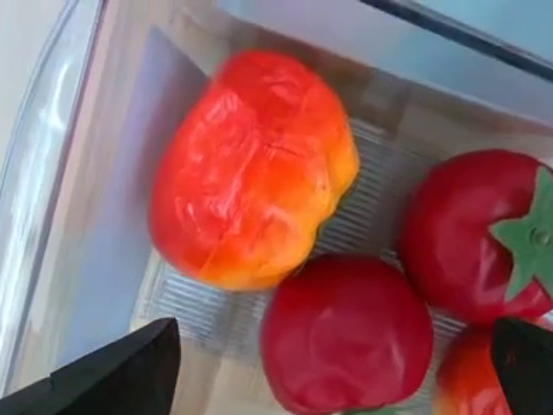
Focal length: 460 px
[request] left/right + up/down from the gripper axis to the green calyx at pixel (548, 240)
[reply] 2.8 inches right and 0.5 inches up
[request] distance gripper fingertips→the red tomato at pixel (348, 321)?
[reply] 1.8 inches
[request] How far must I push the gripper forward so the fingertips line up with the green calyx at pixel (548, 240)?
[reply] 1.8 inches
